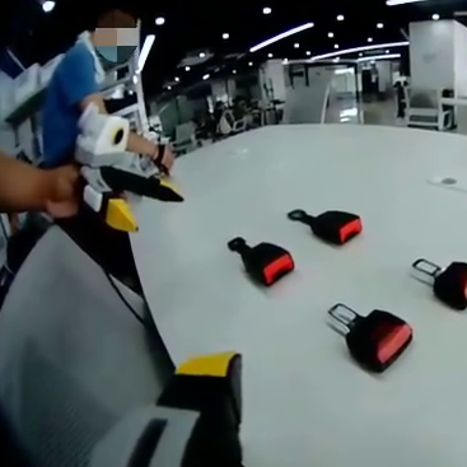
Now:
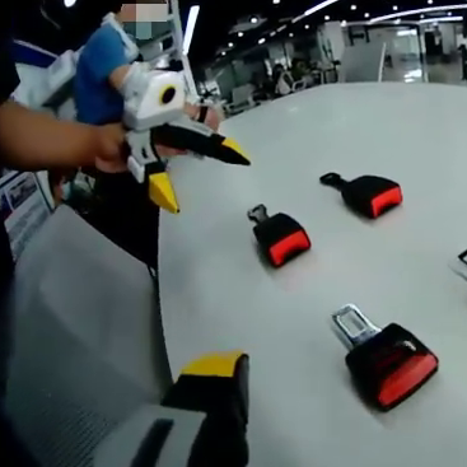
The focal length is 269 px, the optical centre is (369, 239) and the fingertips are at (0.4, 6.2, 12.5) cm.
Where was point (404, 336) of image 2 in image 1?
[385, 315]
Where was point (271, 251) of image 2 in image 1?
[264, 272]
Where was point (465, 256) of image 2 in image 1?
[417, 264]
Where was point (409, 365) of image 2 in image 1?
[393, 332]
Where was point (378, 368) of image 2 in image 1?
[372, 338]
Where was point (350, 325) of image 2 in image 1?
[343, 315]
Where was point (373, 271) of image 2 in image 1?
[349, 281]
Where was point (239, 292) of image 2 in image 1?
[238, 307]
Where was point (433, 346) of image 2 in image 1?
[404, 325]
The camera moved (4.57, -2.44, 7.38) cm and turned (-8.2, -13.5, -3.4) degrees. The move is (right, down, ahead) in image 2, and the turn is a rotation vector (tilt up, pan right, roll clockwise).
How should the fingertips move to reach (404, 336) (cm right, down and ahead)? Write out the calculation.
In image 1: (385, 315)
Lens distortion: small
With the camera's turn undone = (385, 315) rotated by (8.2, 13.5, 3.4) degrees = (446, 280)
Shift in y = 280 - 336 = -56 px
Pixels from centre = 280 - 239 = 41 px
Depth = (focal length · move down - pixels from centre · move ahead) / shift = (269 · (-2.44) - 41 · 7.38) / (-56) = (-656.36 - 302.58) / (-56) = -958.94 / (-56) = 17.1 cm
Right of the camera ≈ 2.3 cm
Down from the camera ≈ 6.5 cm
Offset = (right, down, depth) - fingertips = (2.3, 6.5, 17.1) - (0.4, 6.2, 12.5) = (1.9, 0.3, 4.6) cm
Would closing now pinch that exact spot? no
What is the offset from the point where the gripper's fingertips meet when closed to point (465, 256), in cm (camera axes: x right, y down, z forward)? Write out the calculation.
In image 1: (417, 264)
Lens distortion: small
With the camera's turn undone = (417, 264) rotated by (8.2, 13.5, 3.4) degrees = (486, 231)
Shift in y = 231 - 256 = -25 px
Pixels from centre = 231 - 239 = -8 px
Depth = (focal length · move down - pixels from centre · move ahead) / shift = (269 · (-2.44) - (-8) · 7.38) / (-25) = (-656.36 - (-59.04)) / (-25) = -597.32 / (-25) = 23.9 cm
Right of the camera ≈ 8.9 cm
Down from the camera ≈ 1.6 cm
Offset = (right, down, depth) - fingertips = (8.9, 1.6, 23.9) - (0.4, 6.2, 12.5) = (8.5, -4.6, 11.4) cm
Would closing now pinch that exact spot? no
